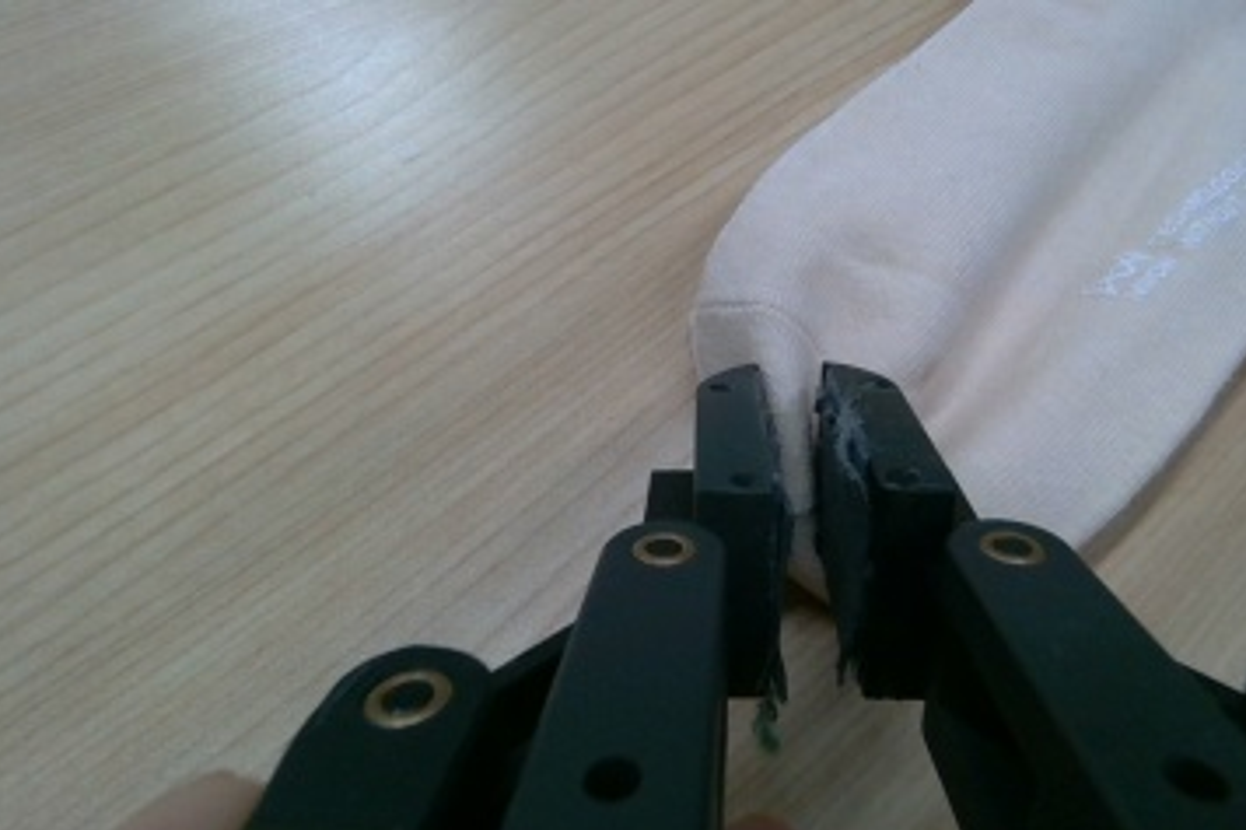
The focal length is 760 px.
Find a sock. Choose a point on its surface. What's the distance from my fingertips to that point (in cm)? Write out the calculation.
Where the fingertips would meet: pixel (779, 471), depth: about 11.4 cm
Sock: pixel (1037, 236), depth: about 12.0 cm
Ahead = object depth - fingertip depth = 12.0 - 11.4 = 0.6 cm
Right of the fingertips: about 4.2 cm
Down from the fingertips: about -3.7 cm
Straight-line distance = sqrt(ahead^2 + right^2 + down^2) = sqrt(0.6^2 + 4.2^2 + (-3.7)^2) = 5.6 cm
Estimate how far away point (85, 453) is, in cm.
11.6
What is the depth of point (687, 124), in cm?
15.2
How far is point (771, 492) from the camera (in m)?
0.075
